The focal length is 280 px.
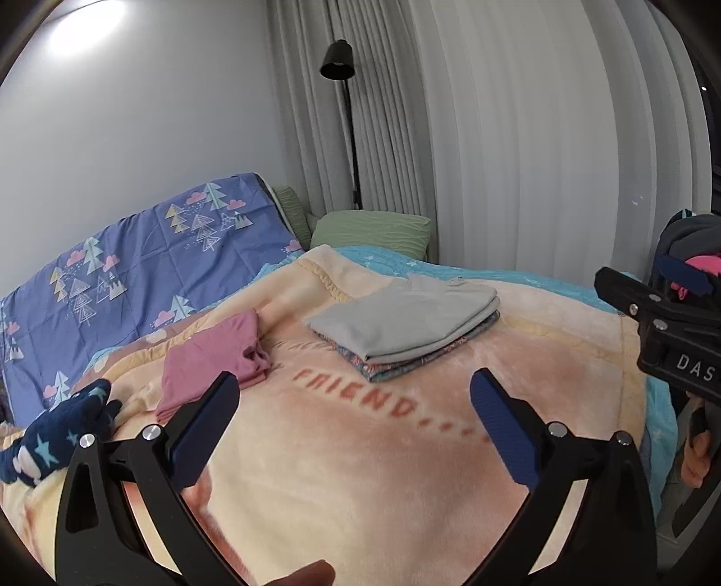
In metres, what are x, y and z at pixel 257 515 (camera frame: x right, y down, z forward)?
(-0.090, 0.200, 0.179)

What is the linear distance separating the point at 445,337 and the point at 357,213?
0.847 meters

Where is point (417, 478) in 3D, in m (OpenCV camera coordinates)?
(0.053, 0.162, 0.200)

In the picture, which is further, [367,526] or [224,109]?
[224,109]

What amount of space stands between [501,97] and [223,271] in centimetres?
114.5

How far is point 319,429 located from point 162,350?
1.654 ft

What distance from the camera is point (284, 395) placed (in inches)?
12.93

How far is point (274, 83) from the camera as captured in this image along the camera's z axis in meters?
1.207

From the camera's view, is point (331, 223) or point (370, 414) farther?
point (331, 223)

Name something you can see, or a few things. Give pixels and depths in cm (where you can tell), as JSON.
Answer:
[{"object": "folded pink garment", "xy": [212, 365], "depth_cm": 39.5}, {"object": "purple tree-print quilt", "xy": [135, 271], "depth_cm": 77.7}, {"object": "dark blue star-print garment", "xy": [59, 428]}, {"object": "peach blanket", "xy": [361, 451], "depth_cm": 23.6}, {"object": "black floor lamp", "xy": [339, 60], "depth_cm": 68.5}]

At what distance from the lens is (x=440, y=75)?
2.333 ft

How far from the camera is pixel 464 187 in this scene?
34.44 inches

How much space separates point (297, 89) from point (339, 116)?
0.334 meters

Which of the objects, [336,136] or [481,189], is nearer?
[481,189]

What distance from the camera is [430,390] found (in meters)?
0.281

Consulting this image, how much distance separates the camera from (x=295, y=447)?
0.252 metres

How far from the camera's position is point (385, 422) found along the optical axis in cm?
25.8

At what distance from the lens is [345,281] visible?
712 millimetres
